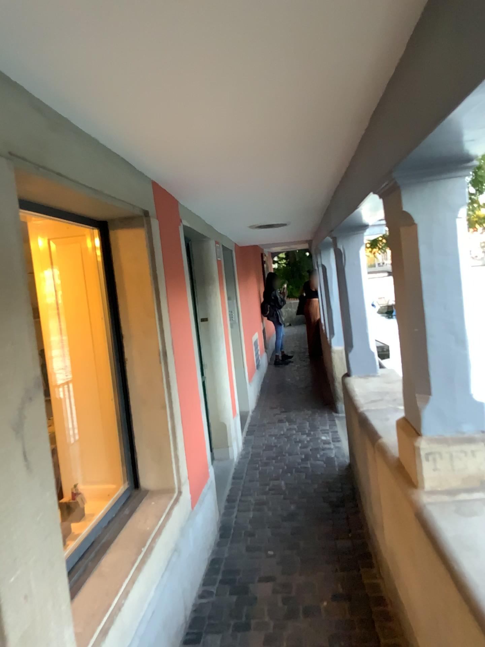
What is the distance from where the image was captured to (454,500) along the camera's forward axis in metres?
1.77

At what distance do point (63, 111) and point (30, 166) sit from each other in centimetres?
31

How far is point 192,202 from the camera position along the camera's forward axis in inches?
137

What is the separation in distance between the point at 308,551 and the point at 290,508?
61 centimetres

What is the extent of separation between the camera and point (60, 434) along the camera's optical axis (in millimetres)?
2824

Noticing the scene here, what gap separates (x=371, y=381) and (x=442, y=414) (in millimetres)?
1773

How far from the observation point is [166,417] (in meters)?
2.69

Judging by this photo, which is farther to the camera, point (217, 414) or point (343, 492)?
point (217, 414)

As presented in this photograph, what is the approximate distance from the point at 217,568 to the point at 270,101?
2344 millimetres

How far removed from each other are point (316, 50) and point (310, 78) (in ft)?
0.58

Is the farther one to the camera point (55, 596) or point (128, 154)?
point (128, 154)

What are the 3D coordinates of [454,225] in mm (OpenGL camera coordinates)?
(737, 316, -1849)

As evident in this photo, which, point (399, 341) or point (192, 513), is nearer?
point (399, 341)

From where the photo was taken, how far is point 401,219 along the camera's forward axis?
6.27ft

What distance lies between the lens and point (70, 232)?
8.87ft

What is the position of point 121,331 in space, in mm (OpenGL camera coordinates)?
(-589, -72, -2621)

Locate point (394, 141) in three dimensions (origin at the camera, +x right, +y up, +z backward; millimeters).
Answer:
(475, 544, -1665)

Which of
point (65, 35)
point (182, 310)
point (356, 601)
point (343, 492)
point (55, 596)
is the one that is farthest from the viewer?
point (343, 492)

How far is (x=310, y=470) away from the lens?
4.22 meters

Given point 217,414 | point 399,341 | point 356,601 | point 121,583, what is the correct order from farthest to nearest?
point 217,414
point 356,601
point 399,341
point 121,583

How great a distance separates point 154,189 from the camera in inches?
108

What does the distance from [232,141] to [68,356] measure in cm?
140

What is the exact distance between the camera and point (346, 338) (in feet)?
14.4
